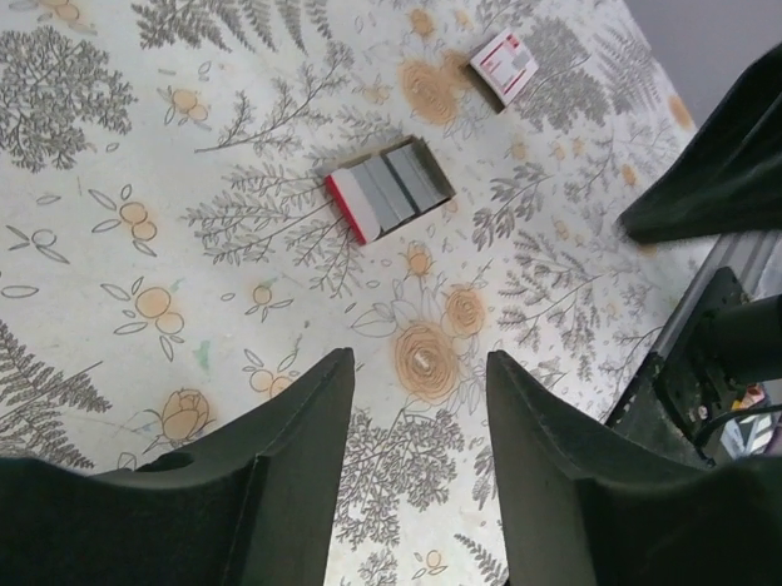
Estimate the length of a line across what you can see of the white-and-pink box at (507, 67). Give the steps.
Physical span ≈ 4.0 cm
Edge pixels: (487, 42), (523, 87)
Span in the image = √((523 − 487)² + (87 − 42)²) = 58 px
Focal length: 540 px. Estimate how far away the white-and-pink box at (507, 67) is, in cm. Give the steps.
Depth = focal length × physical span ÷ span in the image = 540 × 4.0 ÷ 58 = 37.2 cm
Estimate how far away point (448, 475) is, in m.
0.258
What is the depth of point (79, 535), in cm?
3.6
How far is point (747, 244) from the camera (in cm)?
56.9
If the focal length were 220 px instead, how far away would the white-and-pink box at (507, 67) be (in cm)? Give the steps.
Depth = focal length × physical span ÷ span in the image = 220 × 4.0 ÷ 58 = 15.2 cm
